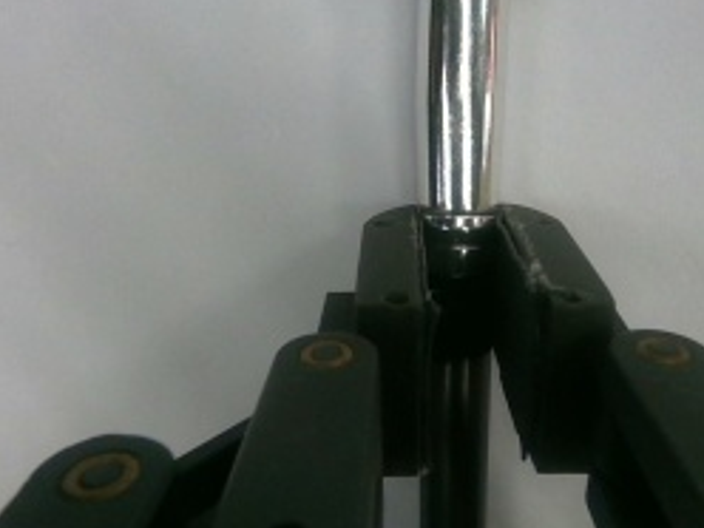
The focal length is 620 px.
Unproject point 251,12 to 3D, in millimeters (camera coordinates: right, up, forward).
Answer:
(-16, 42, 105)

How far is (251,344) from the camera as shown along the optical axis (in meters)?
0.112

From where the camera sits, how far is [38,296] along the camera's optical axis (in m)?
0.115

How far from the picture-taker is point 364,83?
104 mm

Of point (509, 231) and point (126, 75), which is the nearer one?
point (509, 231)

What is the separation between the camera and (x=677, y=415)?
0.057m

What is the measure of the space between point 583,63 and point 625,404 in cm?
6.1

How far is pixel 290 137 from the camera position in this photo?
10.7 cm

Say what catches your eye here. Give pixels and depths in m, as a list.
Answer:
- silver ferrule [461,95]: 0.085 m

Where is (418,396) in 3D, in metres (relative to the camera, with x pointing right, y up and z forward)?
(0.008, -0.016, 0.075)

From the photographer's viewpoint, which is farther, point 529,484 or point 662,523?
point 529,484

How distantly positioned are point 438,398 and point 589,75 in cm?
5.9

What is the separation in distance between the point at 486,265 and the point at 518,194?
21 mm

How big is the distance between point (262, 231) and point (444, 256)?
3.6 cm

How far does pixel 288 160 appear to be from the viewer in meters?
0.107

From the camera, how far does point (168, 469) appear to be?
0.060 metres

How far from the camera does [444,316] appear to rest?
0.293ft
